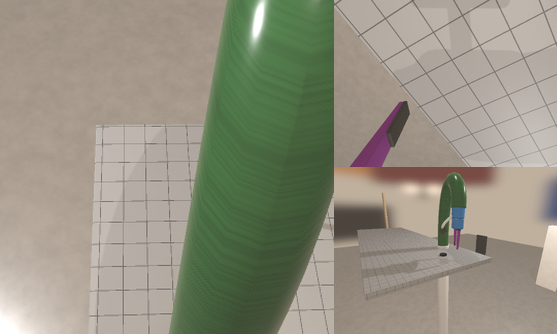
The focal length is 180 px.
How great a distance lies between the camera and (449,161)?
1.520m

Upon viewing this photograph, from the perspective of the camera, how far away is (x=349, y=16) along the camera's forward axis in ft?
0.528

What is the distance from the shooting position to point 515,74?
155 millimetres

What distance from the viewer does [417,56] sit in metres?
0.167

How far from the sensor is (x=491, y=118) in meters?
0.187

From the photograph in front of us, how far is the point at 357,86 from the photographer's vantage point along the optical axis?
1.297m

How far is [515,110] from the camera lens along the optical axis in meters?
0.176
